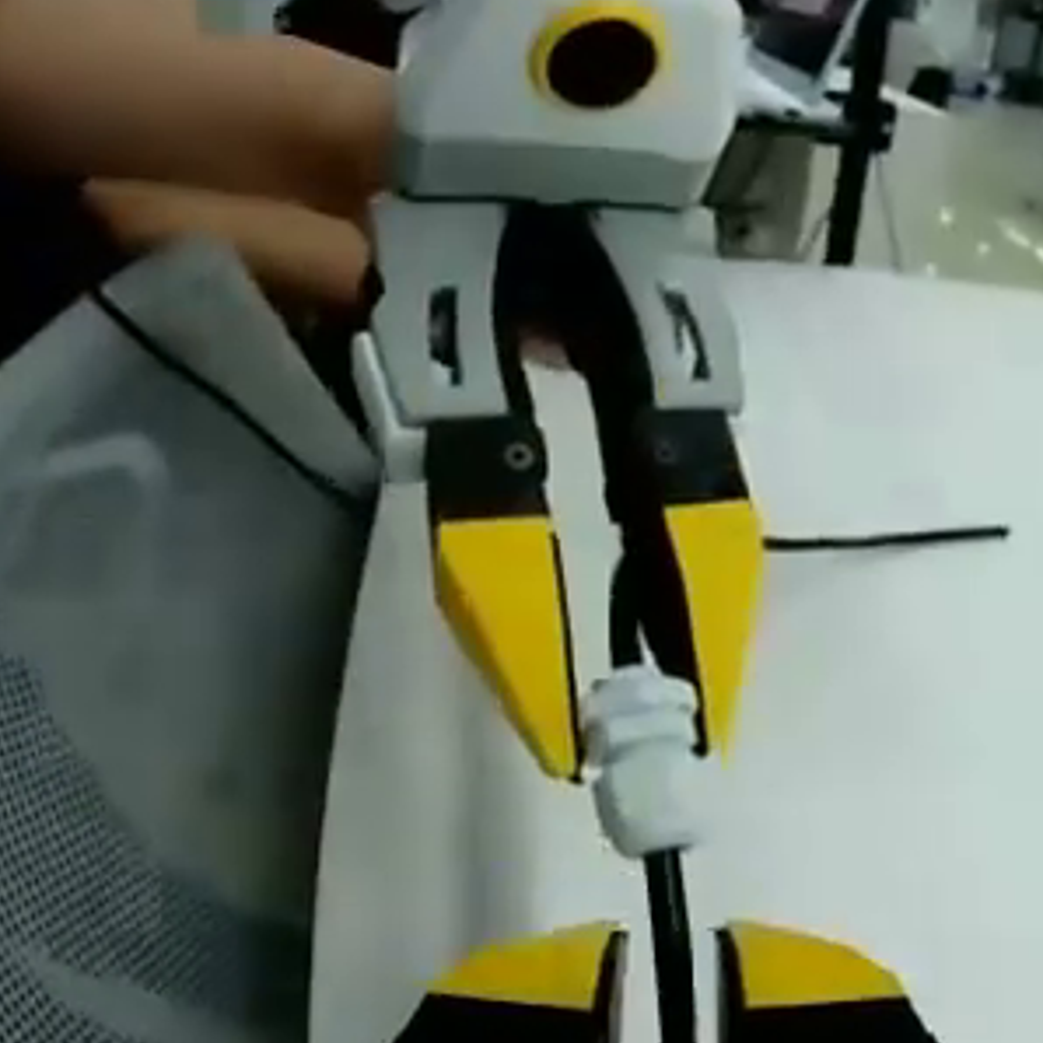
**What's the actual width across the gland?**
Around 19 millimetres

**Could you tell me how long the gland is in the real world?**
Around 32 millimetres

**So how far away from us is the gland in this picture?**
Around 124 millimetres

